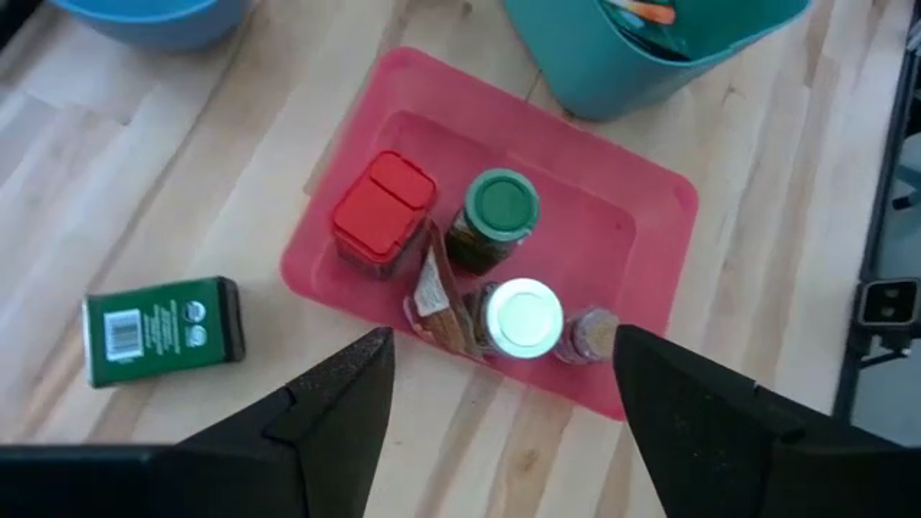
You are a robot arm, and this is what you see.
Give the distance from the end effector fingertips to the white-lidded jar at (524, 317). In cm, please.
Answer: Around 15.1 cm to the white-lidded jar at (524, 317).
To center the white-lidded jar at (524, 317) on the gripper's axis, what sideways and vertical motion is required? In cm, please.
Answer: Move the gripper 2.3 cm to the right and 6.1 cm down.
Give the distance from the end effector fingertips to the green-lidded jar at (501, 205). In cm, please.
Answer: Around 16.8 cm to the green-lidded jar at (501, 205).
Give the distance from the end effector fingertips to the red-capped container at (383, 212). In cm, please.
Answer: Around 18.7 cm to the red-capped container at (383, 212).
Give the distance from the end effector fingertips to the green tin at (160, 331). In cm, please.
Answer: Around 27.2 cm to the green tin at (160, 331).
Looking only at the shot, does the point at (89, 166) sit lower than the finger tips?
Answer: No.
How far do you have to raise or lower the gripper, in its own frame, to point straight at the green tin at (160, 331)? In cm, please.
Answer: The up/down offset of the green tin at (160, 331) from the tool axis, in the end effector's frame, is 8.4 cm down.
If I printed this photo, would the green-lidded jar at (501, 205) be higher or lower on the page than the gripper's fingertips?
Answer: The green-lidded jar at (501, 205) is higher in the photo.
